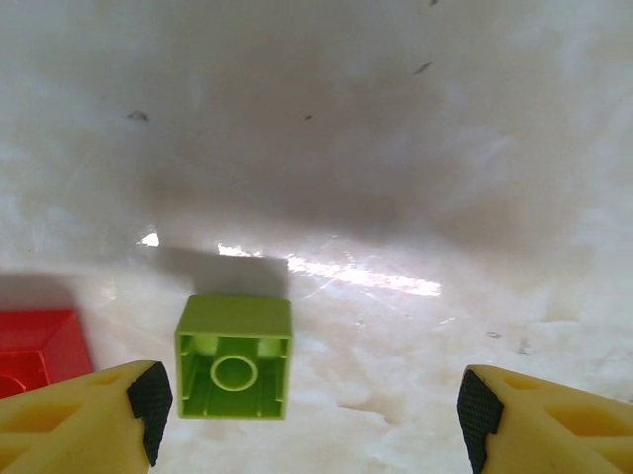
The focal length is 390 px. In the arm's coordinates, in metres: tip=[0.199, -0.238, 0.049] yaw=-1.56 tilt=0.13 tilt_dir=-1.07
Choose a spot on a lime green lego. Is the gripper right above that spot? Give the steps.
Lime green lego: at (233, 340)
Spot straight below the gripper: (299, 299)
Gap right in the picture ≈ -0.021 m
Gap up in the picture ≈ -0.001 m
Picture right, in the arm's axes = (cos(yaw), sin(yaw)) = (cos(-1.56), sin(-1.56)) = (0.011, -1.000)
Picture up, in the arm's axes = (-sin(yaw), cos(yaw)) = (1.000, 0.011)
Move = gap right × picture right + gap up × picture up = -0.021 × (0.011, -1.000) + (-0.001) × (1.000, 0.011) = (-0.001, 0.021) m
Target = tip + move = (0.199, -0.238) + (-0.001, 0.021) = (0.198, -0.217) m
Length of the move = √((-0.001)² + 0.021²) = 0.021 m
Lined up (within 0.02 m)? 0.021 ≥ 0.02, so no
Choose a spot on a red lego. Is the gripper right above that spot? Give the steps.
Red lego: at (43, 345)
Spot straight below the gripper: (299, 299)
Gap right in the picture ≈ -0.073 m
Gap up in the picture ≈ -0.001 m
Picture right, in the arm's axes = (cos(yaw), sin(yaw)) = (cos(-1.56), sin(-1.56)) = (0.011, -1.000)
Picture up, in the arm's axes = (-sin(yaw), cos(yaw)) = (1.000, 0.011)
Move = gap right × picture right + gap up × picture up = -0.073 × (0.011, -1.000) + (-0.001) × (1.000, 0.011) = (-0.002, 0.073) m
Target = tip + move = (0.199, -0.238) + (-0.002, 0.073) = (0.197, -0.165) m
Length of the move = √((-0.002)² + 0.073²) = 0.073 m
Lined up (within 0.02 m)? 0.073 ≥ 0.02, so no
